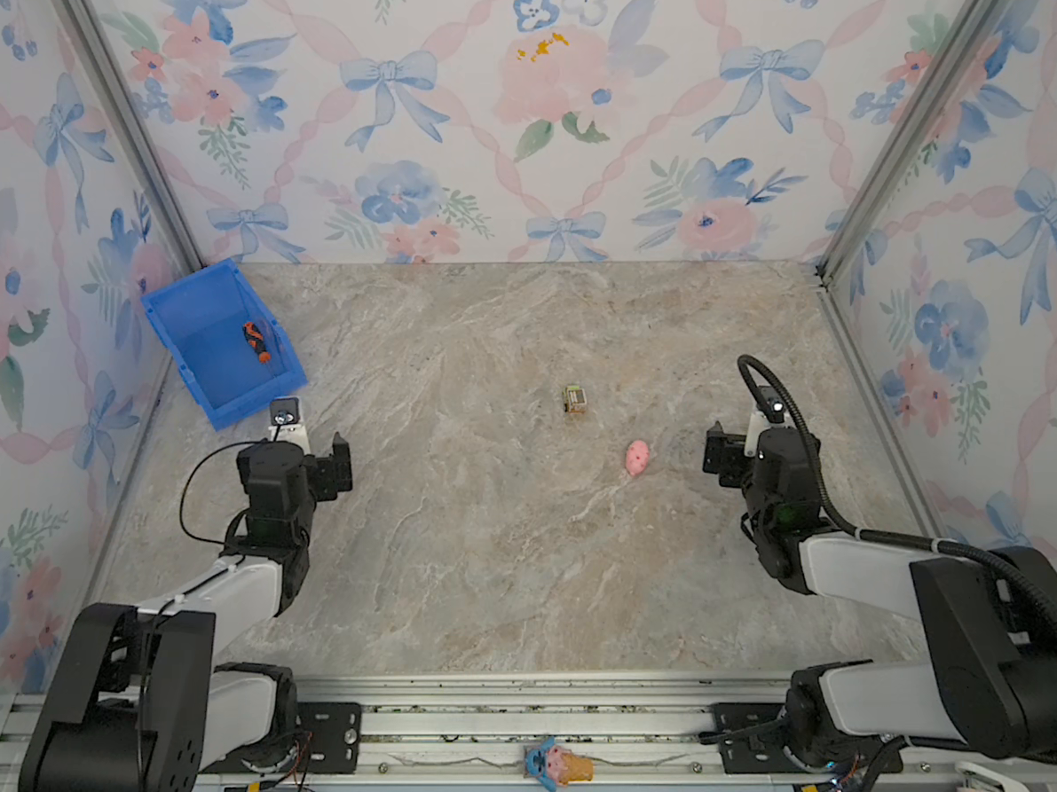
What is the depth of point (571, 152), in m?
1.073
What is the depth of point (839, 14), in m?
0.906
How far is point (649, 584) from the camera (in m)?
0.872
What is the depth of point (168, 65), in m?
0.957
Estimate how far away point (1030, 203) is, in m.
0.815
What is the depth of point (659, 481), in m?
0.963
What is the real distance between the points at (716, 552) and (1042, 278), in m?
0.517
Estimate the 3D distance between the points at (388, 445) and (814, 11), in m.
0.851
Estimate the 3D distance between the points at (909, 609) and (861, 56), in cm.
76.8
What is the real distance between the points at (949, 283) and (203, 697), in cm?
105.7
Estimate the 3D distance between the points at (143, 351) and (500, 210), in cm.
63.9
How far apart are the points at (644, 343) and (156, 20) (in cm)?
87.5
